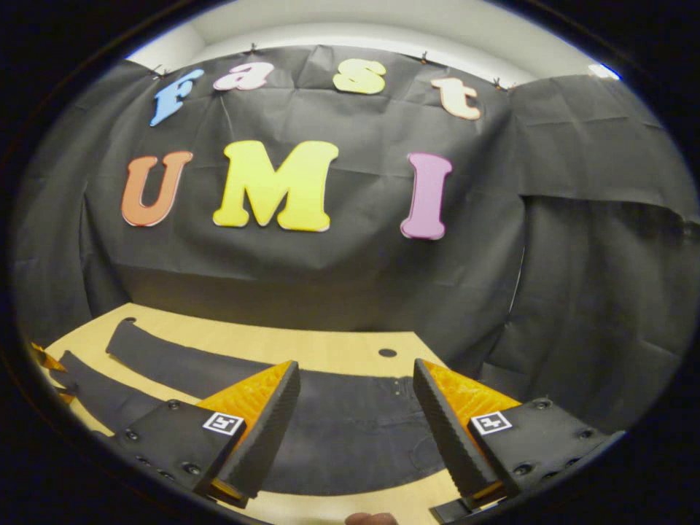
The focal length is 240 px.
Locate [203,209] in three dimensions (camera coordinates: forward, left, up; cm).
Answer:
(59.0, 43.9, 18.2)

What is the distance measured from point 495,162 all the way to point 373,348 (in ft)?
2.846

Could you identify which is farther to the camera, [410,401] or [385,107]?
[385,107]

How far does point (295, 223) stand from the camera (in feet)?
2.091

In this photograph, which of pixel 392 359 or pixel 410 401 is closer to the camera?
pixel 410 401

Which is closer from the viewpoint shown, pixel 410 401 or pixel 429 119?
pixel 410 401

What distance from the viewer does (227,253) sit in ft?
2.050

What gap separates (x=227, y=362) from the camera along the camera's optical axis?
1.514 feet

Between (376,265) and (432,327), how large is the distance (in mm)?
344

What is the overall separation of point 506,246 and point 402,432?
78.7cm

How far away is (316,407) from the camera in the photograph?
35.2cm

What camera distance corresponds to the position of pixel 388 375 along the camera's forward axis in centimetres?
47.6

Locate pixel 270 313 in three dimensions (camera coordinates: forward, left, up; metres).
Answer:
(0.681, 0.246, -0.179)

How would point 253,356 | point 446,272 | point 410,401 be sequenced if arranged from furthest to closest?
point 446,272 > point 253,356 > point 410,401

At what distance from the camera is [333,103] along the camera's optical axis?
582 millimetres

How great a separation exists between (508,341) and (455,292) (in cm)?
40.6

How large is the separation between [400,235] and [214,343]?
65.3 centimetres

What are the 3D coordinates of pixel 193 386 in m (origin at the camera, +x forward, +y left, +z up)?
(0.339, 0.327, -0.286)

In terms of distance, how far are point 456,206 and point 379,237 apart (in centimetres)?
29.8

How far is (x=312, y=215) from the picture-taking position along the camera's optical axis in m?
0.640

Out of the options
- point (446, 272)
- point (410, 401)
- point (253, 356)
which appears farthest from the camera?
point (446, 272)

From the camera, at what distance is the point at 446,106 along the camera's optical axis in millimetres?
625

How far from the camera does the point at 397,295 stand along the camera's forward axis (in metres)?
0.734
